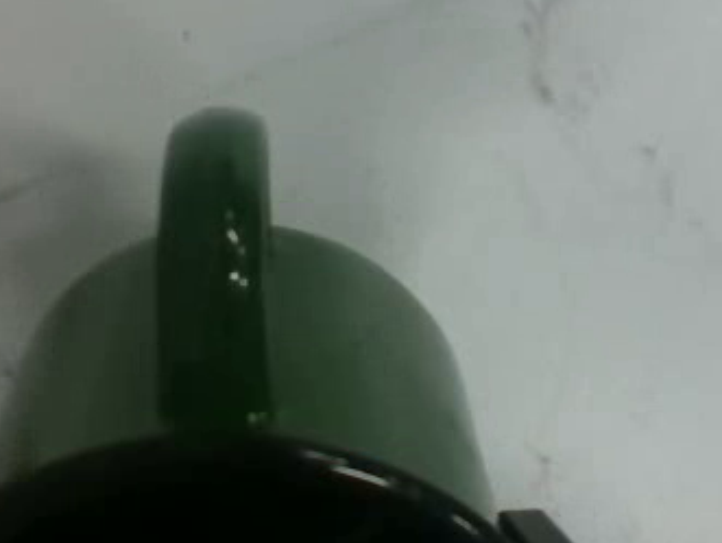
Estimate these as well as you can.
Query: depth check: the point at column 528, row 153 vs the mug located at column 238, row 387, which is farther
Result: the point at column 528, row 153
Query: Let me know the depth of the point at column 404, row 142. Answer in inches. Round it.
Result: 10 in
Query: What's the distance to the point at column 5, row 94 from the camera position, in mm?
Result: 239 mm
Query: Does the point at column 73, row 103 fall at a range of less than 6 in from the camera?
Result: no
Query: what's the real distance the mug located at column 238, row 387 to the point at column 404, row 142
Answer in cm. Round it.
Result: 12 cm
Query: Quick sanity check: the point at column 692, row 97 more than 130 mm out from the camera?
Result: yes
